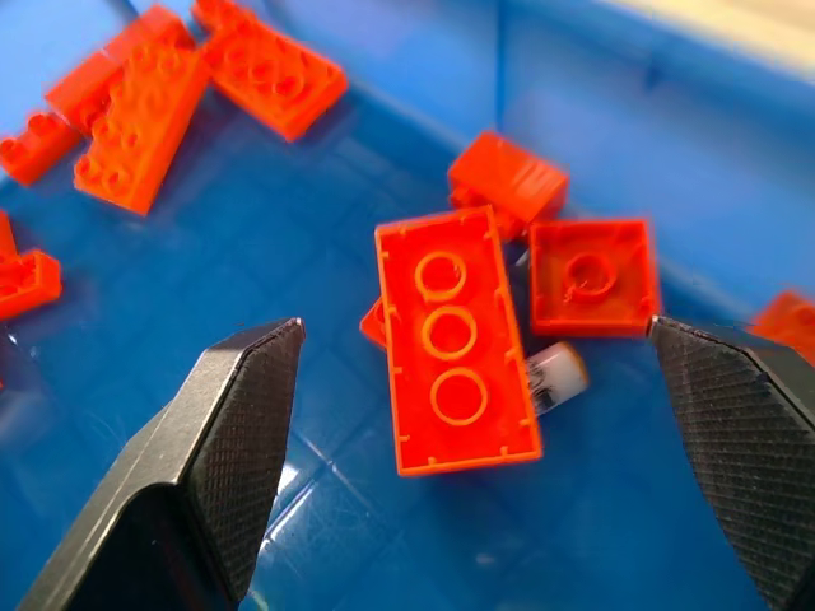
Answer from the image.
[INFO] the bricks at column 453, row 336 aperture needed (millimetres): 33
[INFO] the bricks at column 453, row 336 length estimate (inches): 2.5
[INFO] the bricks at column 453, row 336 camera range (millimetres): 129
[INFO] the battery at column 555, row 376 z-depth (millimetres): 133
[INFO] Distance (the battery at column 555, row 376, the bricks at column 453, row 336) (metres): 0.030
